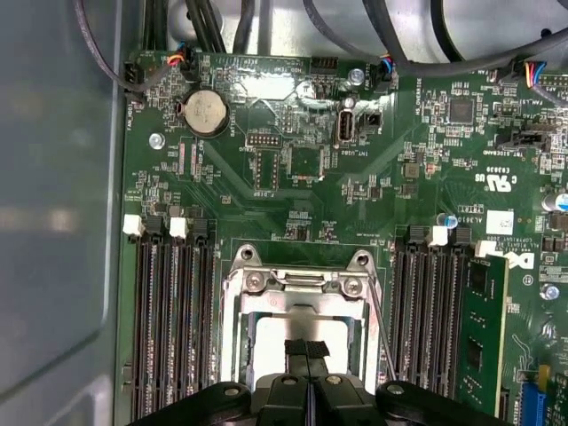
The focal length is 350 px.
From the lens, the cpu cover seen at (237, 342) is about 6.7 inches away.
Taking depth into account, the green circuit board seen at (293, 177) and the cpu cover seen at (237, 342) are 3.3 inches apart.
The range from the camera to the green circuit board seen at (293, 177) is 6.7 inches.
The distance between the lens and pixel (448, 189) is 6.7 inches.
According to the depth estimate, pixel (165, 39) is 7.2 inches from the camera.
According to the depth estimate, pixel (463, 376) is 6.4 inches from the camera.
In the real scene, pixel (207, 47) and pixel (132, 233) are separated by 4.0 inches, point to point.
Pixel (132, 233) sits 6.1 inches from the camera.
